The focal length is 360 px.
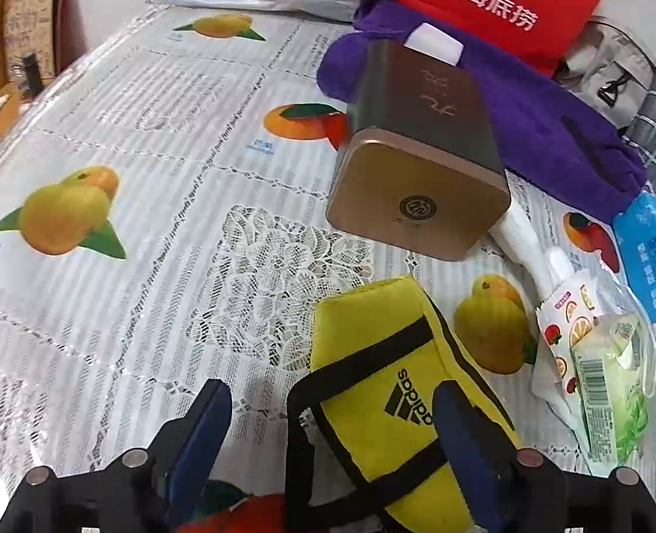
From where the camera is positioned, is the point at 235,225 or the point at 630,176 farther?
the point at 630,176

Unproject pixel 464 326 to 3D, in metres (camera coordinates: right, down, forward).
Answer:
(0.073, 0.031, 0.181)

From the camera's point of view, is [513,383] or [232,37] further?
[232,37]

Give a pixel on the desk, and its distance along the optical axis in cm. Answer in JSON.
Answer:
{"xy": [62, 331], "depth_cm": 12.8}

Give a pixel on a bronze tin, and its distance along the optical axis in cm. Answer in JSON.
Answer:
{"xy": [421, 161], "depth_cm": 14.7}

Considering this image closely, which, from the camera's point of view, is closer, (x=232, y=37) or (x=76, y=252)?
(x=76, y=252)

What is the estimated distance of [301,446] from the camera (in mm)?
133

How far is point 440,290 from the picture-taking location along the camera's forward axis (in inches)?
7.44

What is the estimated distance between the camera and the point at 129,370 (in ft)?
0.427

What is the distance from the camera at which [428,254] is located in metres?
0.198

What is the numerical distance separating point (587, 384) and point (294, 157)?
212 mm

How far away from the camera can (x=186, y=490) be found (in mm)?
67

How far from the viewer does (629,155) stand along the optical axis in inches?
12.44

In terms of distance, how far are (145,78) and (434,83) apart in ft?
0.684

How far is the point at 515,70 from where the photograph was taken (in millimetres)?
362

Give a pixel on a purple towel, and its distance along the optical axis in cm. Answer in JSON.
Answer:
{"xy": [533, 119], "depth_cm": 33.6}

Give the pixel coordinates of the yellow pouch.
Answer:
(397,396)

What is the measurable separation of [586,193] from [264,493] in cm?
33.4

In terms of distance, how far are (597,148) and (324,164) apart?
1.251ft

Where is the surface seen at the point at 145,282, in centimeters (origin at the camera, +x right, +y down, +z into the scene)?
(-8.4, 0.6, 15.1)

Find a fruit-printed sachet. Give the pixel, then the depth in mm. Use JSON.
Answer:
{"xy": [562, 331], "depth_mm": 162}

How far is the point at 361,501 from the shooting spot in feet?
0.380
